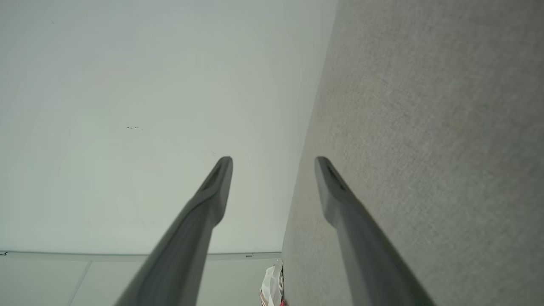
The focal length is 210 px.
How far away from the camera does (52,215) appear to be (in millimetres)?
872

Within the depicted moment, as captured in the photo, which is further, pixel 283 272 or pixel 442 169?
pixel 283 272

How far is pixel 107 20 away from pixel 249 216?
81.5 cm

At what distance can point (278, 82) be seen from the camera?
0.592 m

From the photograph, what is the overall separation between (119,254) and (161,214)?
1.172 feet

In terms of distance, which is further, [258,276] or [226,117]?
[258,276]

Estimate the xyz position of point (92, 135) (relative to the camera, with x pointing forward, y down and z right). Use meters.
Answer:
(0.657, -0.051, -0.583)

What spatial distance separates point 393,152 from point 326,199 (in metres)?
0.117

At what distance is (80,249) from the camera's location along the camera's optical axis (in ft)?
3.391

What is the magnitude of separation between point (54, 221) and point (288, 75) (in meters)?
1.208

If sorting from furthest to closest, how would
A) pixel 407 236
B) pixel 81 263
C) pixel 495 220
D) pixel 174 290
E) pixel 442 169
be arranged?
pixel 81 263 > pixel 407 236 > pixel 442 169 > pixel 495 220 > pixel 174 290

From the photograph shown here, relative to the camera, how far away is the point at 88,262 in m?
0.917

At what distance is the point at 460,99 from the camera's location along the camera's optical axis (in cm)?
11.8

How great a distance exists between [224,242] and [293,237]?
0.669m

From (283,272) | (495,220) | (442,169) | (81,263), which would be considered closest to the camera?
(495,220)

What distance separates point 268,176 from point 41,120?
0.759m

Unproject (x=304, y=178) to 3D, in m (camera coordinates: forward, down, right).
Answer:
(0.425, 0.055, 0.069)

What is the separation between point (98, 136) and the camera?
66.0 centimetres

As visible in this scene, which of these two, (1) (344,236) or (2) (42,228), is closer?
(1) (344,236)

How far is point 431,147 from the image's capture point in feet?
0.446

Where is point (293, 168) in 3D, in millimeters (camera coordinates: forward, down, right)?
(777, 66, 84)

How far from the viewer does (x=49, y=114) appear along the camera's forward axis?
23.87 inches

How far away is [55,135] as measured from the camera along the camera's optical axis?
647 millimetres
